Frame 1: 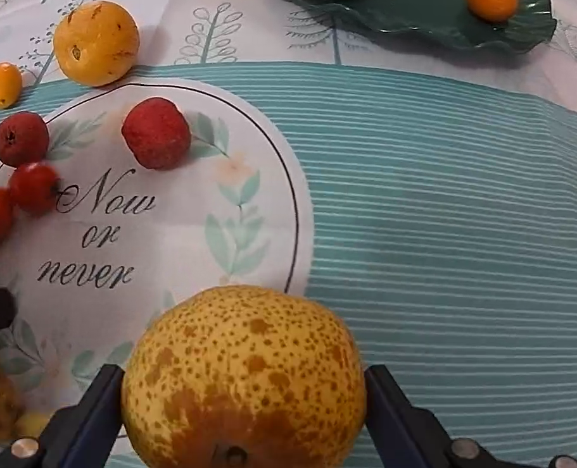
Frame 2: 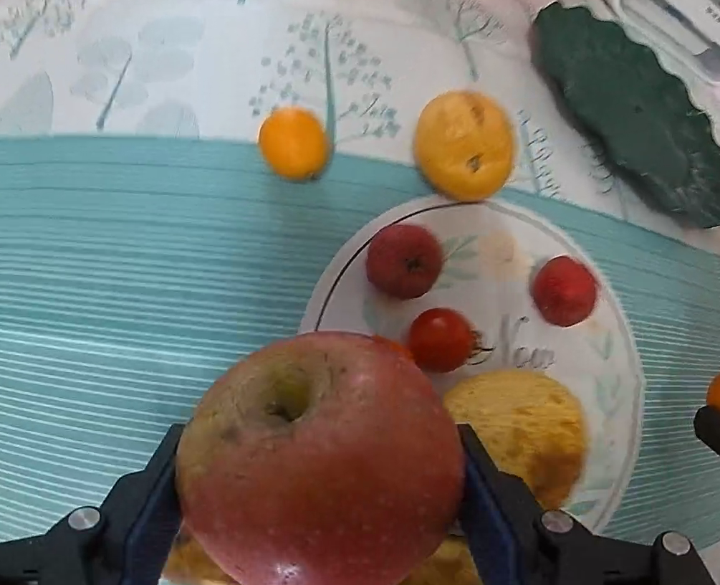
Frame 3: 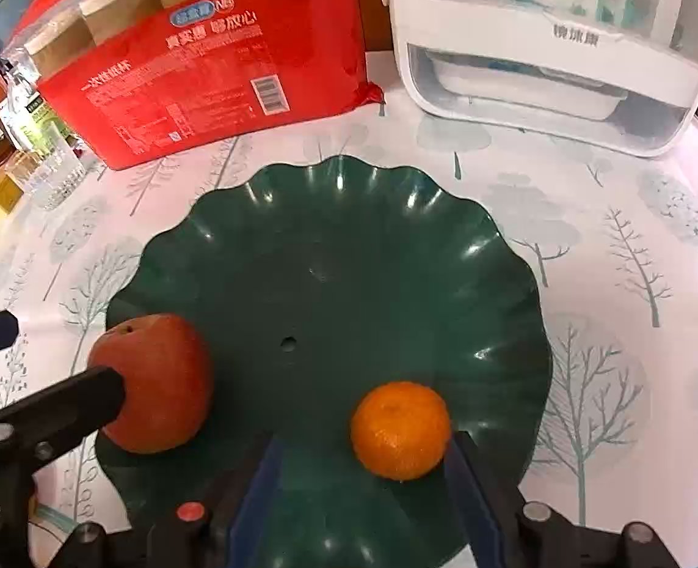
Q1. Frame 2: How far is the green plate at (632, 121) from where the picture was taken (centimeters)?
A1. About 29.7 cm from the camera.

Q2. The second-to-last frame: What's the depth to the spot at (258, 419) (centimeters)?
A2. That's 8.9 cm.

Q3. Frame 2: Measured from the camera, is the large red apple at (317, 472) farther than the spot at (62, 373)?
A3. no

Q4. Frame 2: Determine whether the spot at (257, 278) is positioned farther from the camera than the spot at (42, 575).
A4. yes

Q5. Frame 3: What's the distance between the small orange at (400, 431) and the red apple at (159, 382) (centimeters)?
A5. About 9.5 cm.

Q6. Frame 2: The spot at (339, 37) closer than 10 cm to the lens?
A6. no

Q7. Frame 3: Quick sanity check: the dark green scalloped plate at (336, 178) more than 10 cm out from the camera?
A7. yes

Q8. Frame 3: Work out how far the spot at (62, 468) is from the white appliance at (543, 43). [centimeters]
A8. Just about 41.4 cm.

